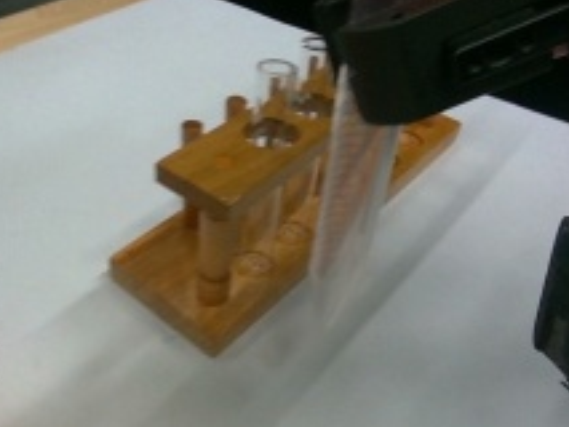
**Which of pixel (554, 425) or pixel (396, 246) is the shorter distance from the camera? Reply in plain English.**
In the depth comparison of pixel (554, 425) and pixel (396, 246), the closer one is pixel (554, 425).

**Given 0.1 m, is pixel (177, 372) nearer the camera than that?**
Nope

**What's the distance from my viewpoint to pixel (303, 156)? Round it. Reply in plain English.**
The camera sees pixel (303, 156) at a depth of 0.22 m.

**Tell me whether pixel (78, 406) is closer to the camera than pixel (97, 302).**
Yep

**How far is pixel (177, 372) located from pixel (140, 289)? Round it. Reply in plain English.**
Straight-line distance, pixel (177, 372) to pixel (140, 289): 0.04 m.

